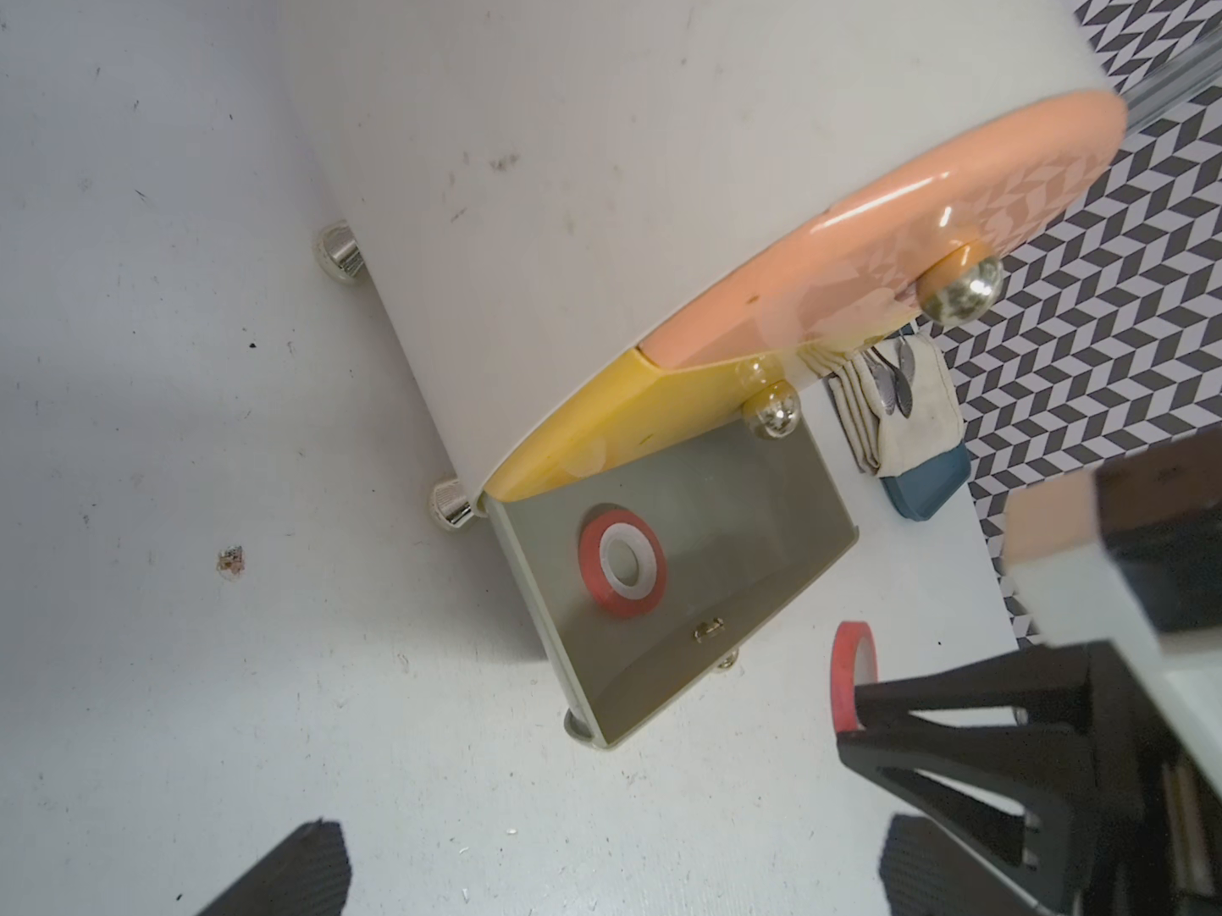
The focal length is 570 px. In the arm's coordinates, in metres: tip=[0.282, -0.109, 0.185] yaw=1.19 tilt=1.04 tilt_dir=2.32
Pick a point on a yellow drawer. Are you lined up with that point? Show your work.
Yellow drawer: pixel (604, 417)
Where the gripper would land if lowered straight down: (315, 797)
Error right in the image ≈ 0.021 m
Error up in the image ≈ 0.088 m
Image right, in the arm's axes = (cos(yaw), sin(yaw)) = (cos(1.19), sin(1.19)) = (0.372, 0.928)
Image up, in the arm's axes = (-sin(yaw), cos(yaw)) = (-0.928, 0.372)
Move = error right × image right + error up × image up = 0.021 × (0.372, 0.928) + 0.088 × (-0.928, 0.372) = (-0.074, 0.052) m
Target = tip + move = (0.282, -0.109) + (-0.074, 0.052) = (0.208, -0.057) m
Distance to move = √((-0.074)² + 0.052²) = 0.090 m
Lined up (within 0.02 m)? 0.090 ≥ 0.02, so no
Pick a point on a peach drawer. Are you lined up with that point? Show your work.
Peach drawer: pixel (913, 214)
Where the gripper would land if lowered straight down: (315, 797)
Error right in the image ≈ 0.038 m
Error up in the image ≈ 0.100 m
Image right, in the arm's axes = (cos(yaw), sin(yaw)) = (cos(1.19), sin(1.19)) = (0.372, 0.928)
Image up, in the arm's axes = (-sin(yaw), cos(yaw)) = (-0.928, 0.372)
Move = error right × image right + error up × image up = 0.038 × (0.372, 0.928) + 0.100 × (-0.928, 0.372) = (-0.079, 0.072) m
Target = tip + move = (0.282, -0.109) + (-0.079, 0.072) = (0.203, -0.037) m
Distance to move = √((-0.079)² + 0.072²) = 0.107 m
Lined up (within 0.02 m)? 0.107 ≥ 0.02, so no
